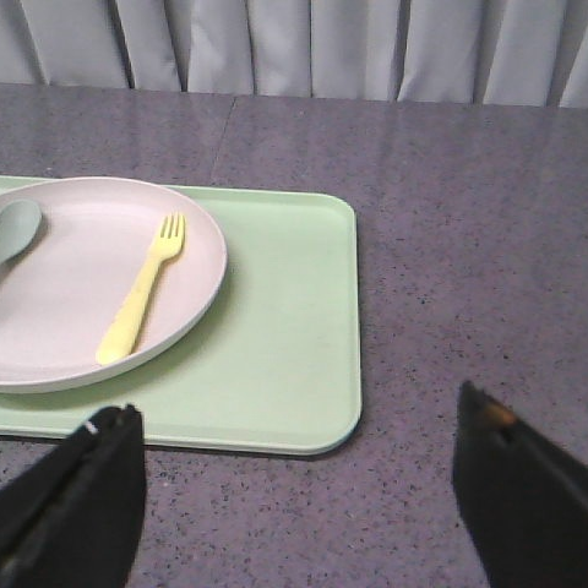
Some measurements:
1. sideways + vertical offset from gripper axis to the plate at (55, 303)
You'd move 0.168 m to the left and 0.096 m down.
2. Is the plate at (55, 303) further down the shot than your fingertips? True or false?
False.
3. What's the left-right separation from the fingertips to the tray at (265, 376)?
Just about 0.017 m to the left.
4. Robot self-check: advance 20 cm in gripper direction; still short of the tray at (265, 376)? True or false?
true
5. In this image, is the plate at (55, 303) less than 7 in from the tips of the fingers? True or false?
false
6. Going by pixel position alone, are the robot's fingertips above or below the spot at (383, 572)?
In the image, the robot's fingertips are above the spot at (383, 572).
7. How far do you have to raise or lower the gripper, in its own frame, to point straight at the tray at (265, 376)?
In the gripper's frame, the vertical correction needed to align with the tray at (265, 376) is 0.120 m down.
